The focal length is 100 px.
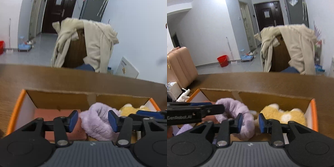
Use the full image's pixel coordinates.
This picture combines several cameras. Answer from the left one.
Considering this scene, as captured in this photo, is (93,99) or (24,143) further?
(93,99)

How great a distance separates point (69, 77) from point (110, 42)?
25.56 inches

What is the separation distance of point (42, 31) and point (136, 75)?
4212 millimetres

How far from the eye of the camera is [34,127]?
0.087 meters

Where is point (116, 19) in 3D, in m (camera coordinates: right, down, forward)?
(0.576, -1.175, 1.559)

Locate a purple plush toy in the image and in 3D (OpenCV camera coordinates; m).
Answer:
[97, 123], at (0.023, 0.067, 0.162)

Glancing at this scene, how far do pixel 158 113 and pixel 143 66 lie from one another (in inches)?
37.85

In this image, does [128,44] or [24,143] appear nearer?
[24,143]

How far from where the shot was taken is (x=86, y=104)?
0.761ft

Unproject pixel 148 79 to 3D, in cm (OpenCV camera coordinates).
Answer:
(62.7, -4.1, 86.2)

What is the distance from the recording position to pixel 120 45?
1434mm

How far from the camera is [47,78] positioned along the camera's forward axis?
0.341 m

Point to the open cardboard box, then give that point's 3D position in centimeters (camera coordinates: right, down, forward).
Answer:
[60,97], at (-4.8, 3.0, 21.0)

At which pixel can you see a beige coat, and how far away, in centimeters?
[96,41], 84.4 centimeters

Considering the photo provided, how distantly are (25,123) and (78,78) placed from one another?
255mm

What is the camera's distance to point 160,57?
0.719m

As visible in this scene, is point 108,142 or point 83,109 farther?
point 83,109

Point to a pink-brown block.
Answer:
(54, 116)

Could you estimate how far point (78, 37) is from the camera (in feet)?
2.712

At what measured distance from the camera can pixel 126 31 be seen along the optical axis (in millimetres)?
1280

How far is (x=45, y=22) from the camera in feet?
11.759
